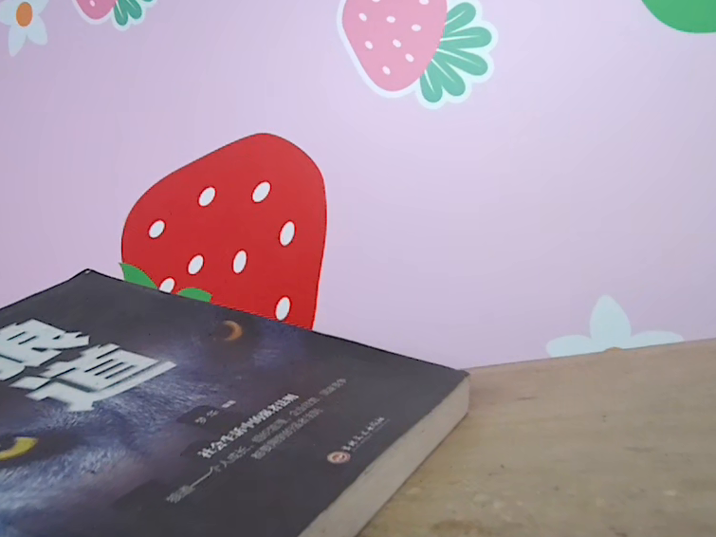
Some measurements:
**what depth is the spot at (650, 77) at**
34.0 centimetres

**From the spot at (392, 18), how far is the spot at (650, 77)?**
14.4 centimetres

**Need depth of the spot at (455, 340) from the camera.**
39.3 centimetres

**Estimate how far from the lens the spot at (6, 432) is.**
18.8 centimetres

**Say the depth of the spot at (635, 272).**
35.4 centimetres

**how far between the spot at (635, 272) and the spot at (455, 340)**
10.3 centimetres

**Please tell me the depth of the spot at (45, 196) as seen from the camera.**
49.8 centimetres

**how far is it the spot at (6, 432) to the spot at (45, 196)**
35.9 centimetres

